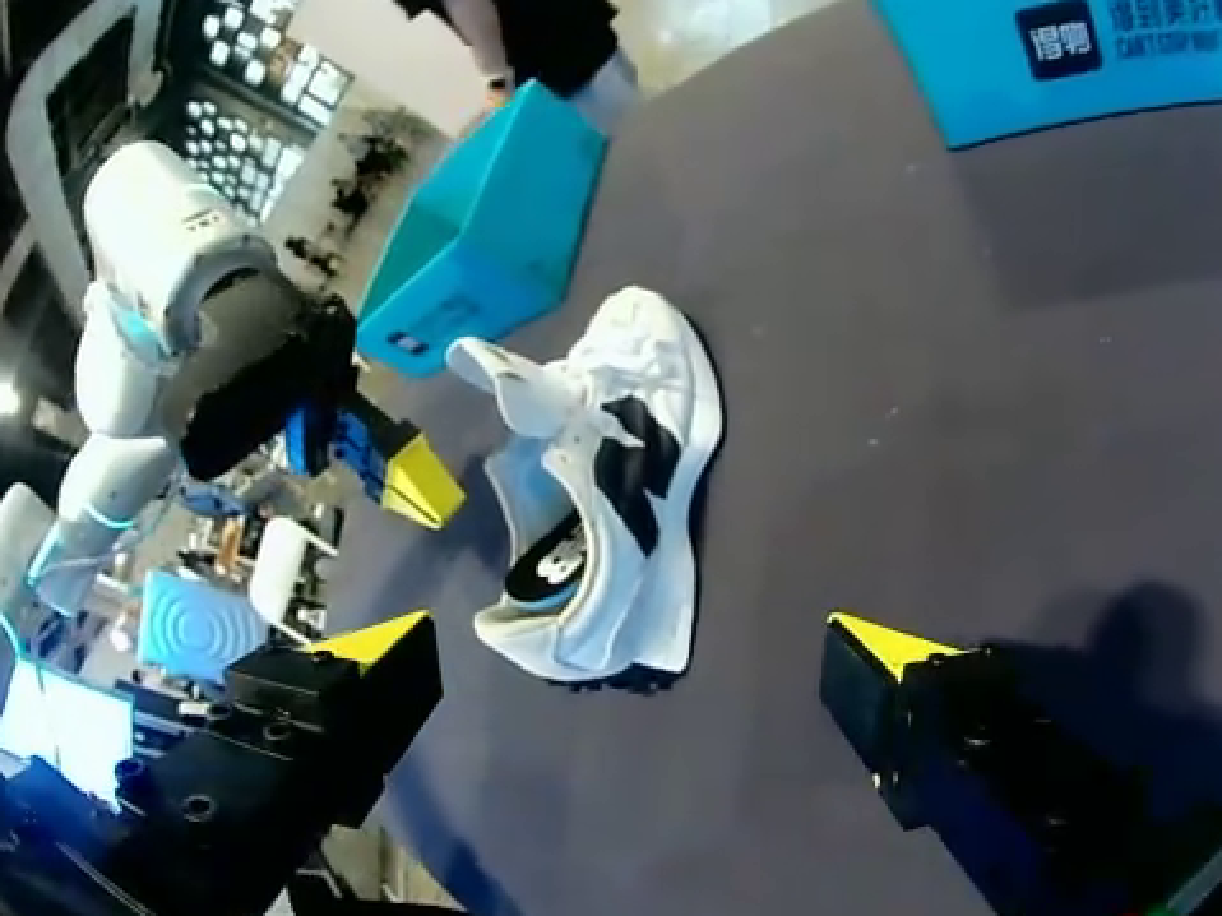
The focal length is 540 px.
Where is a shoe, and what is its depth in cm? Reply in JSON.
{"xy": [616, 424], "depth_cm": 32.4}
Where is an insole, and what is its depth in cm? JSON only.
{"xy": [542, 577], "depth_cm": 30.1}
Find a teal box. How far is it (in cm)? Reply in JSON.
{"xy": [480, 253], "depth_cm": 50.2}
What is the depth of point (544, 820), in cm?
33.1
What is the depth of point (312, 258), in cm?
603.9
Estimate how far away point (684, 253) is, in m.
0.459
